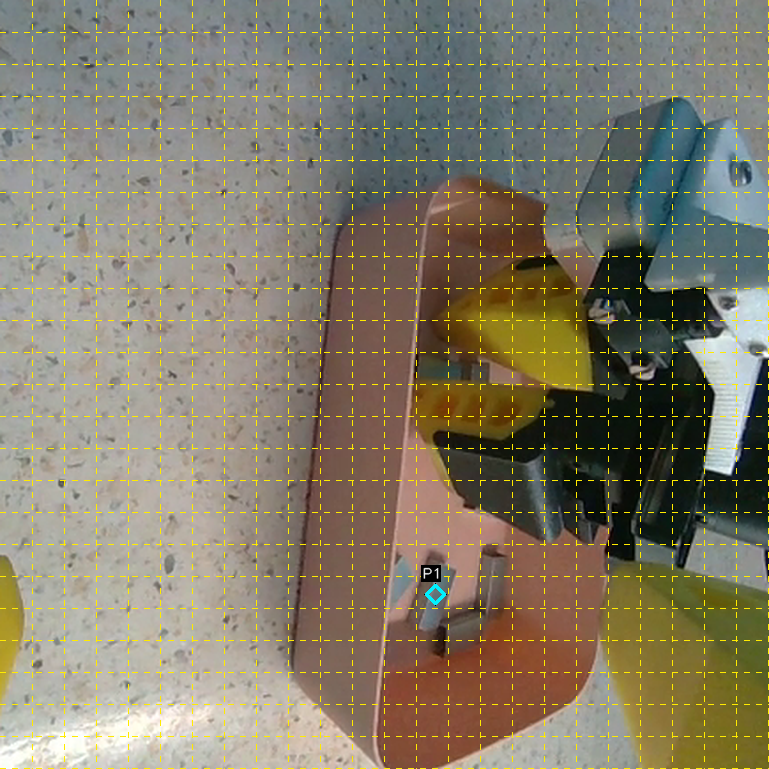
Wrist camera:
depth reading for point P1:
262 millimeters
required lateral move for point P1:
right
